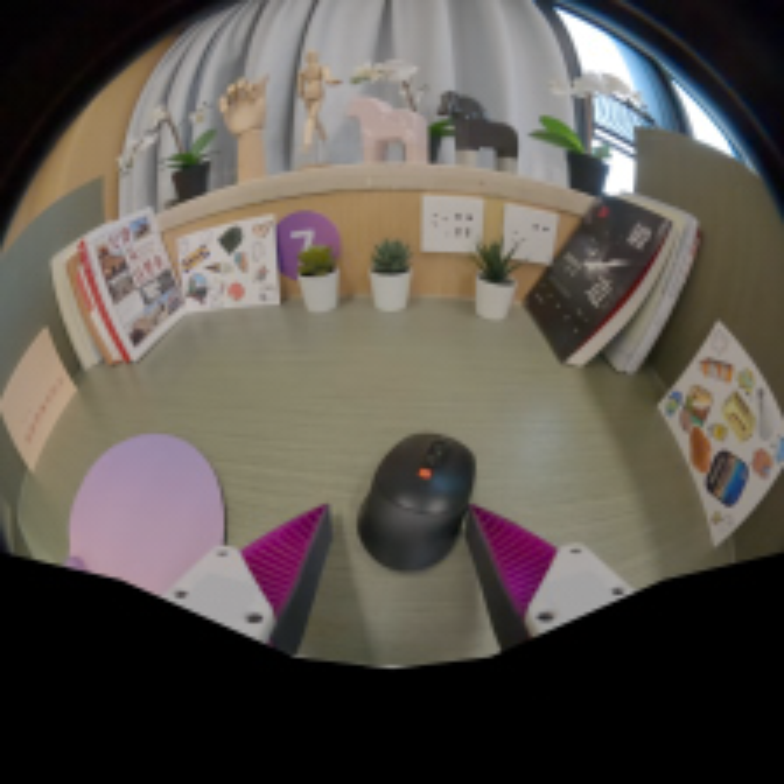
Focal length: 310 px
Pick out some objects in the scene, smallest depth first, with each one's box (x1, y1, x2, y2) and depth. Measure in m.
- black hardcover book: [525, 196, 672, 368], 0.283 m
- small potted succulent: [472, 242, 522, 322], 0.378 m
- small potted succulent: [371, 238, 413, 312], 0.392 m
- small potted succulent: [298, 245, 340, 312], 0.402 m
- purple round disc: [276, 210, 340, 280], 0.406 m

